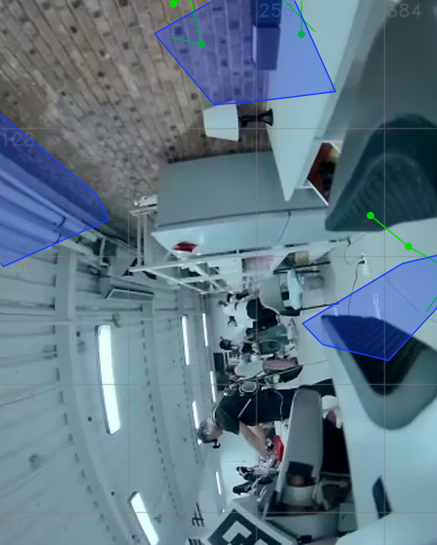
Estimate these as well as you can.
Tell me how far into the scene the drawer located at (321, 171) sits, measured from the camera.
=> Around 80 centimetres.
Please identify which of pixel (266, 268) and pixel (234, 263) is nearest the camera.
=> Pixel (234, 263).
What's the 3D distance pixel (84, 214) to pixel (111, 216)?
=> Around 31 centimetres.
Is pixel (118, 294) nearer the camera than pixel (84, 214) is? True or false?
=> False.
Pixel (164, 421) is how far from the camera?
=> Around 322 centimetres.
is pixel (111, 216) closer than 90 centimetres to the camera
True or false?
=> False.
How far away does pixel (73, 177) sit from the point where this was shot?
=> Around 135 centimetres.
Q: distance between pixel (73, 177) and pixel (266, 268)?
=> Around 226 centimetres.
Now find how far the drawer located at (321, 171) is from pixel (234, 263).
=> Around 129 centimetres.
